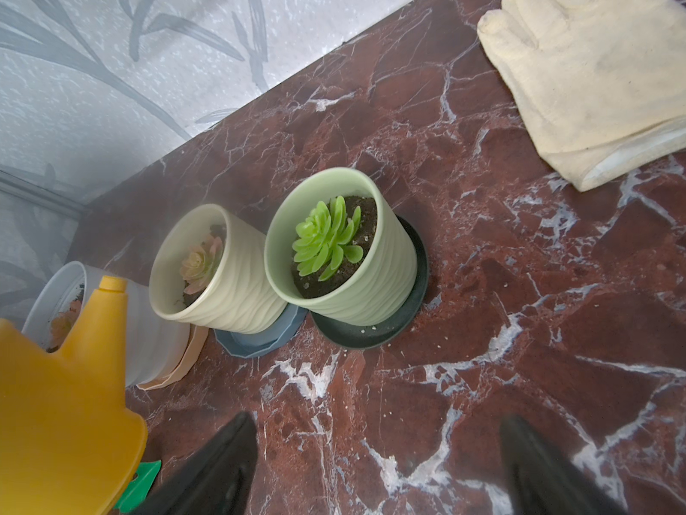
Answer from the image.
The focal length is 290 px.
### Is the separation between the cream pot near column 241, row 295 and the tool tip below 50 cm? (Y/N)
Y

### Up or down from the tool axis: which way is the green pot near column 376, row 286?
down

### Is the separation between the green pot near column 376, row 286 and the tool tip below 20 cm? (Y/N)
Y

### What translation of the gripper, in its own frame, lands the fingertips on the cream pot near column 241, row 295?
12.2 cm to the left, then 5.4 cm down, then 15.5 cm forward

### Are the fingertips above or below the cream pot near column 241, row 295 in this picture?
below

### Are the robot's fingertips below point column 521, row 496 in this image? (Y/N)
N

